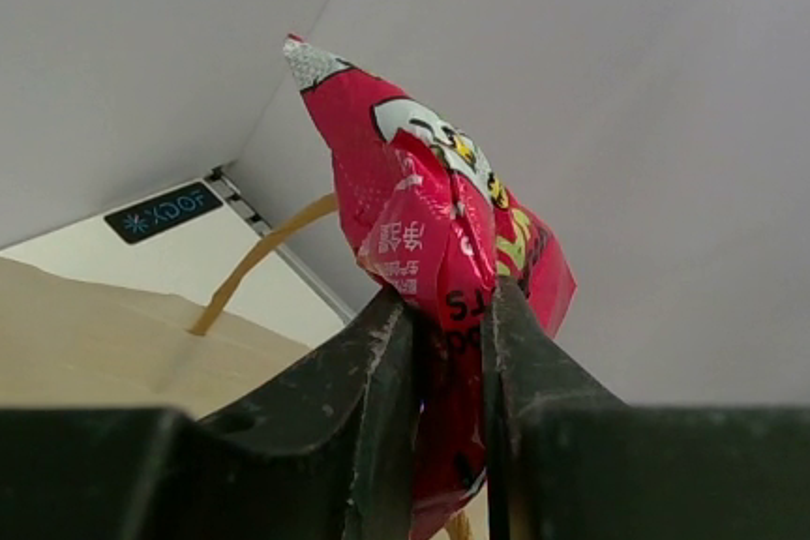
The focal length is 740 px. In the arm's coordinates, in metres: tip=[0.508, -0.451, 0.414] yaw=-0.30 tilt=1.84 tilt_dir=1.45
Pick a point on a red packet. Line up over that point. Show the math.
Red packet: at (434, 227)
Where the gripper would land: (454, 290)
Error right in the image ≈ -0.016 m
Error up in the image ≈ -0.015 m (measured parallel to the ground, though from here the point appears above the landing spot)
Image right, in the arm's axes = (cos(yaw), sin(yaw)) = (cos(-0.30), sin(-0.30)) = (0.955, -0.296)
Image up, in the arm's axes = (-sin(yaw), cos(yaw)) = (0.296, 0.955)
Move = error right × image right + error up × image up = -0.016 × (0.955, -0.296) + (-0.015) × (0.296, 0.955) = (-0.020, -0.010) m
New position = tip + move = (0.508, -0.451) + (-0.020, -0.010) = (0.488, -0.461) m
Distance to move = √((-0.020)² + (-0.010)²) = 0.022 m
Lined up before the move (within 0.02 m)? 0.022 ≥ 0.02, so no
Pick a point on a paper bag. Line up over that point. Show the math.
Paper bag: at (14, 336)
Where the gripper would land: (454, 290)
Error right in the image ≈ -0.086 m
Error up in the image ≈ 0.066 m (measured parallel to the ground, though from here the point appears below the landing spot)
Image right, in the arm's axes = (cos(yaw), sin(yaw)) = (cos(-0.30), sin(-0.30)) = (0.955, -0.296)
Image up, in the arm's axes = (-sin(yaw), cos(yaw)) = (0.296, 0.955)
Move = error right × image right + error up × image up = -0.086 × (0.955, -0.296) + 0.066 × (0.296, 0.955) = (-0.063, 0.088) m
New position = tip + move = (0.508, -0.451) + (-0.063, 0.088) = (0.445, -0.363) m
Distance to move = √((-0.063)² + 0.088²) = 0.108 m
Lined up before the move (within 0.02 m)? 0.108 ≥ 0.02, so no
